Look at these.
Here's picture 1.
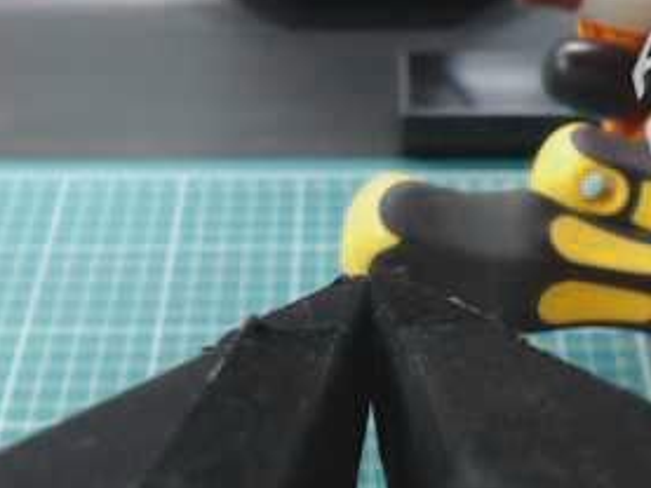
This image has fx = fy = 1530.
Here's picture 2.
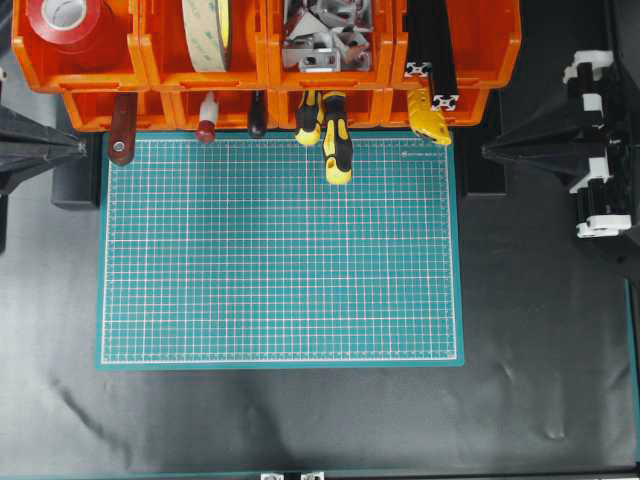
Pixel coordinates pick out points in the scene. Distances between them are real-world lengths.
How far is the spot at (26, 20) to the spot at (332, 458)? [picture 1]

roughly 0.589 meters

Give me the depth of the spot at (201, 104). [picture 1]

It's roughly 0.625 meters from the lens.

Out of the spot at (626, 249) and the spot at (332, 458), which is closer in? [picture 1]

The closer one is the spot at (332, 458).

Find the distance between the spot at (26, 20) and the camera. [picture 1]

Roughly 0.678 meters.

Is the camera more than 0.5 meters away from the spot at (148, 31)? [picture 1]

Yes

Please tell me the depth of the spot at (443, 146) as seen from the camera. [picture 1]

It's roughly 0.591 meters from the lens.

